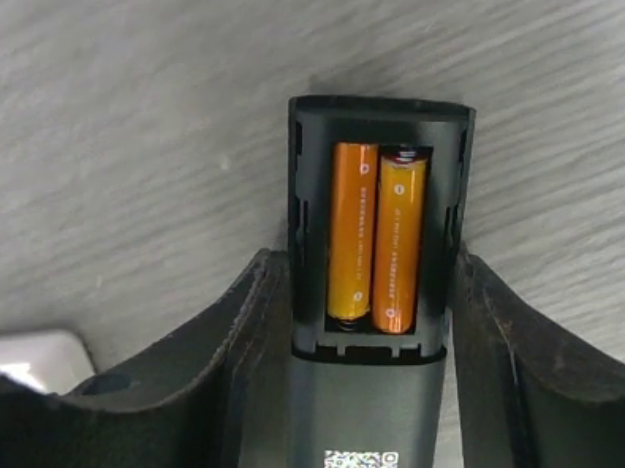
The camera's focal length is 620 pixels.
* **lens-to-point (2, 283) distance:** 17.8 centimetres
* **less depth (point (90, 342) vs point (204, 7)):** point (204, 7)
* **far object point (431, 437) vs point (534, 18):** point (431, 437)
* **depth reading for point (519, 214):** 14.2 centimetres
